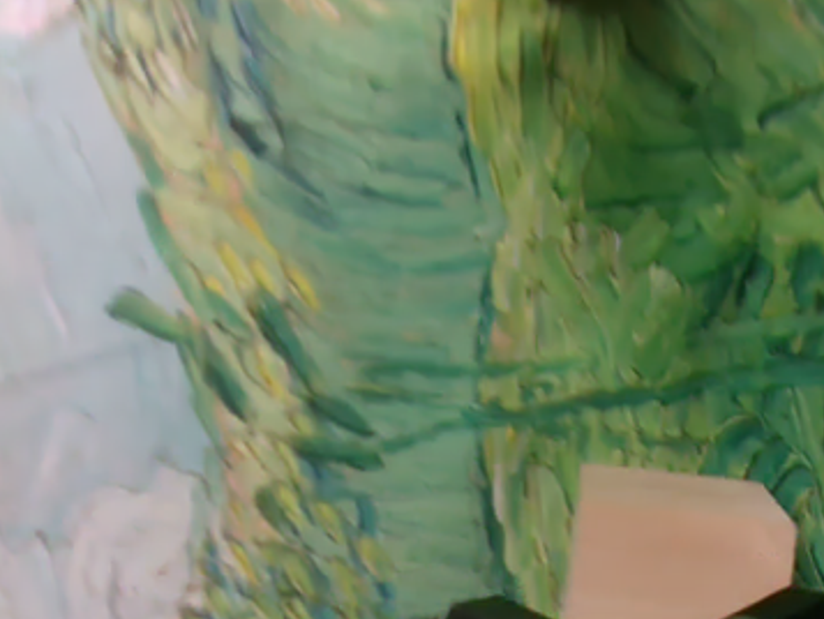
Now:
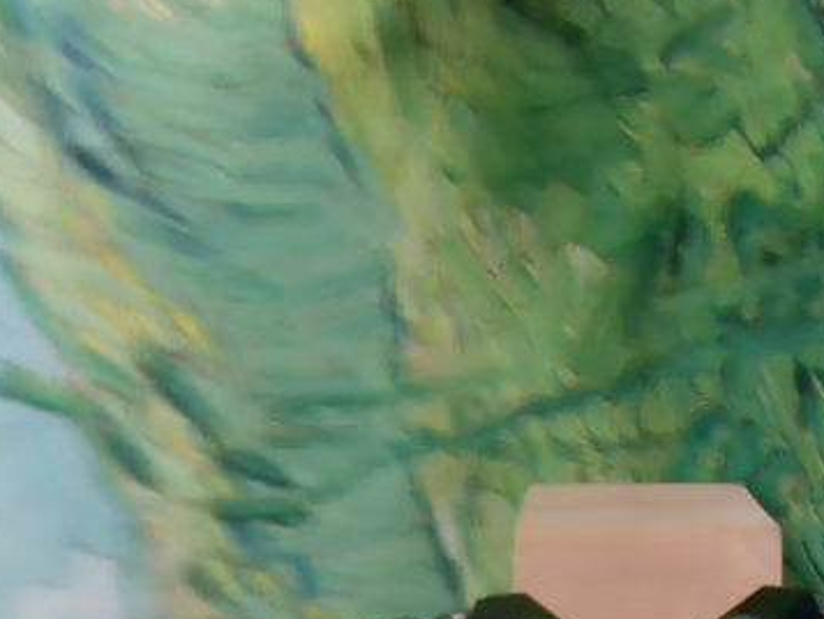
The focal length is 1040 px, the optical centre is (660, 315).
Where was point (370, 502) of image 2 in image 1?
[445, 464]
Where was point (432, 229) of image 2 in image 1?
[534, 235]
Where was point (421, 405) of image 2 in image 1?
[496, 382]
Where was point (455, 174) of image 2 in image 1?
[563, 191]
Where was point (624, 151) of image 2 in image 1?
[713, 194]
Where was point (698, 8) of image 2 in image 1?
[797, 83]
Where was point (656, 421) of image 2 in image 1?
[698, 426]
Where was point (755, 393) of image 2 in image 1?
[789, 415]
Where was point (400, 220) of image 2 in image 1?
[508, 222]
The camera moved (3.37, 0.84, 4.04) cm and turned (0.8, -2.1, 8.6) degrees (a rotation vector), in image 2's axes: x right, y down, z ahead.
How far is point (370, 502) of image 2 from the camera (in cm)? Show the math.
Match in image 1: (445, 464)
Lens distortion: small
Without the rotation = (445, 464) rotated by (-0.8, 2.1, -8.6) degrees = (509, 505)
Shift in x = 509 - 370 = 139 px
Pixels from centre = 509 - 660 = -151 px
Depth = (focal length · move right - pixels from centre · move ahead) / shift = (1040 · 3.37 - (-151) · 4.04) / 139 = (3504.8 - (-610.04)) / 139 = 4114.84 / 139 = 29.6 cm
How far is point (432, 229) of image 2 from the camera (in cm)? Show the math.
Match in image 1: (534, 235)
Lens distortion: small
Without the rotation = (534, 235) rotated by (-0.8, 2.1, -8.6) degrees = (563, 267)
Shift in x = 563 - 432 = 131 px
Pixels from centre = 563 - 660 = -97 px
Depth = (focal length · move right - pixels from centre · move ahead) / shift = (1040 · 3.37 - (-97) · 4.04) / 131 = (3504.8 - (-391.88)) / 131 = 3896.68 / 131 = 29.7 cm
